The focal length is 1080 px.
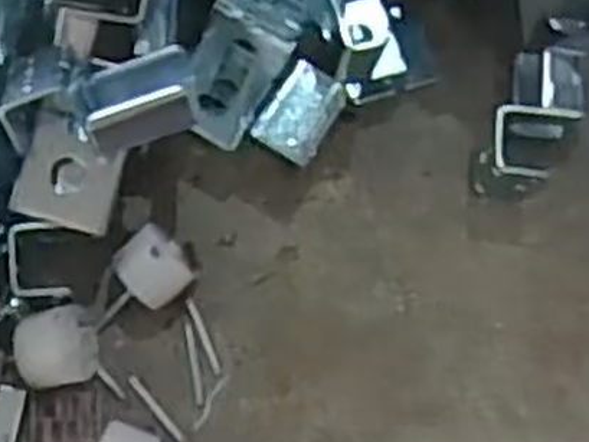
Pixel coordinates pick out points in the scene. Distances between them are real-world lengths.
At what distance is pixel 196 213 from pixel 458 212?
0.13m

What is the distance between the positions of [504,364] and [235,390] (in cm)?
12.8

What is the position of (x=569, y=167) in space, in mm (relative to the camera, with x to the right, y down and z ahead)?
(136, -27, 560)

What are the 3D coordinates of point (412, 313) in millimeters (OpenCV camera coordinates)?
(55, 44, 533)

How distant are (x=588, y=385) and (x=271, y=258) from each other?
0.520 ft

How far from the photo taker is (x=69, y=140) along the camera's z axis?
1.578 ft

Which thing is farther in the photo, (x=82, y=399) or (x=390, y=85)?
(x=390, y=85)

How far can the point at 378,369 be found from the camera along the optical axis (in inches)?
20.66

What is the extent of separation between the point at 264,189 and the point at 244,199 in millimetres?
11

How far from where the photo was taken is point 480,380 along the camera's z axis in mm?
530

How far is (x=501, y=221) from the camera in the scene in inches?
21.59

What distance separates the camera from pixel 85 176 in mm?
479

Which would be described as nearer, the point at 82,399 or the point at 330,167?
the point at 82,399

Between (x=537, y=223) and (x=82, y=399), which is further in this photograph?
(x=537, y=223)

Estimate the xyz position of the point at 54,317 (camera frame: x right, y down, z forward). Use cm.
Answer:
(-10.8, 4.4, 48.0)

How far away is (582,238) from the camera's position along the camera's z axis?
551mm

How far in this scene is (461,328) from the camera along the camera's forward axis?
53.5 cm

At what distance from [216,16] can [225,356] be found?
0.546 feet

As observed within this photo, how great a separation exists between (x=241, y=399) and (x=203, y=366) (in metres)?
0.02

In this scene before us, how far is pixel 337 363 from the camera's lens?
1.712ft

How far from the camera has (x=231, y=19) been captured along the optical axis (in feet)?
1.74
